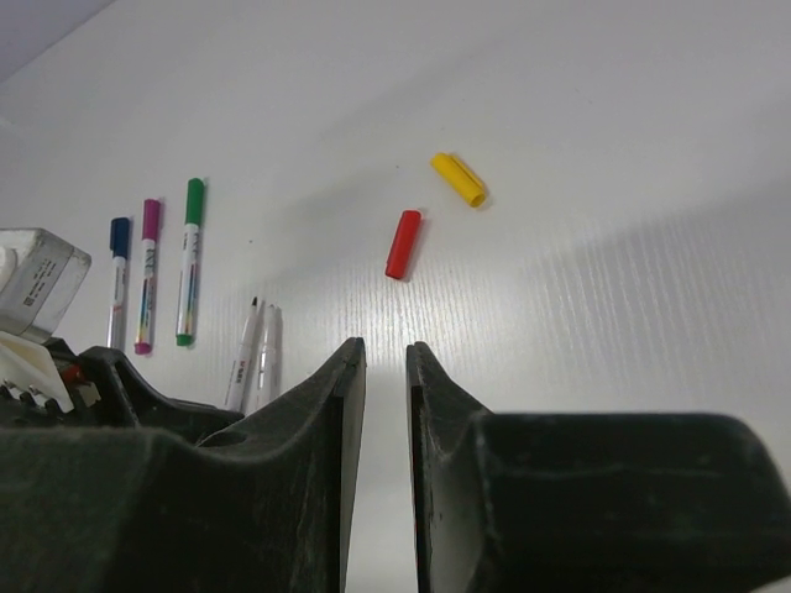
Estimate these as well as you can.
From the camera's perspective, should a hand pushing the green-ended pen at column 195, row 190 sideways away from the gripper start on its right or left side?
right
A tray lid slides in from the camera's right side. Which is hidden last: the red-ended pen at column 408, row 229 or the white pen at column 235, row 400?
the white pen
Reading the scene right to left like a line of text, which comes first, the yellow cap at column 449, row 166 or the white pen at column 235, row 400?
the yellow cap
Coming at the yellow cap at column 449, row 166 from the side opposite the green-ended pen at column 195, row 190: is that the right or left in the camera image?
right
